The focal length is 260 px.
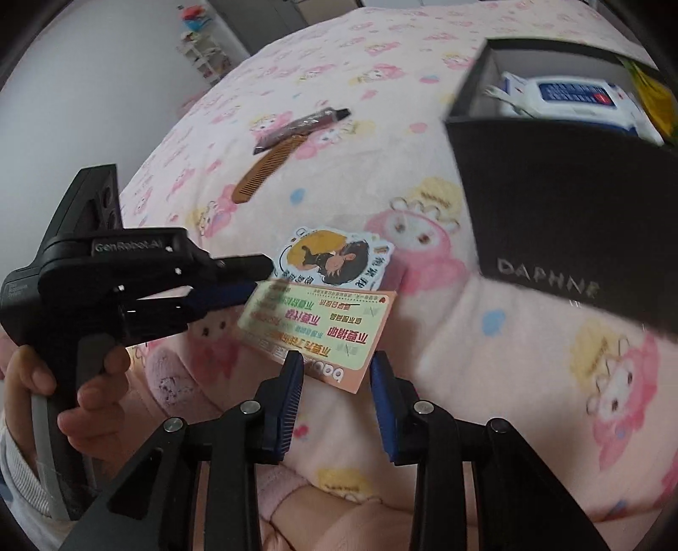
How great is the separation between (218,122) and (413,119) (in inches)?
18.62

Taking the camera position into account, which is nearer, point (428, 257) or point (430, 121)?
point (428, 257)

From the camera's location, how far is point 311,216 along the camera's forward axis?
0.705 ft

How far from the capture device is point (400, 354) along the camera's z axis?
0.491 feet

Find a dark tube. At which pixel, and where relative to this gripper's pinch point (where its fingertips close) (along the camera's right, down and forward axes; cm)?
[301, 125], offset (-4.7, -25.7, 16.9)

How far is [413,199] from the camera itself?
182 mm

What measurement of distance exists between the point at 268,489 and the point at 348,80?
0.537m

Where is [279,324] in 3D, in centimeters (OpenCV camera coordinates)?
(-3.3, 2.0, 15.0)

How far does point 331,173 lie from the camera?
0.229m

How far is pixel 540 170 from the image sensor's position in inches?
2.90

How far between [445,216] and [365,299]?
9.2cm

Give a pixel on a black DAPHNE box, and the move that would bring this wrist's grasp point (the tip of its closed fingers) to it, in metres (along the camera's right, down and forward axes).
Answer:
[551,203], offset (0.095, -0.075, -0.047)

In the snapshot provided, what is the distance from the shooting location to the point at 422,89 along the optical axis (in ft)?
0.829

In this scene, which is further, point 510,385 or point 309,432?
point 309,432

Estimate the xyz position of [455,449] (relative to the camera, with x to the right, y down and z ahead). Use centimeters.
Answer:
(3.3, 4.4, 5.7)

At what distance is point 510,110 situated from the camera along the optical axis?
114mm

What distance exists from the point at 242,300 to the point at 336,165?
152 millimetres

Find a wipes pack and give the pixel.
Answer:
(568, 96)

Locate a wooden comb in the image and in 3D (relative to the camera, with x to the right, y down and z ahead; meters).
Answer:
(266, 165), at (-0.085, -0.153, 0.289)

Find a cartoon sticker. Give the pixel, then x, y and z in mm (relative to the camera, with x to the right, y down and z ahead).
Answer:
(330, 258), at (-3, -19, 160)

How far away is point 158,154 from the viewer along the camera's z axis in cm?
68.8
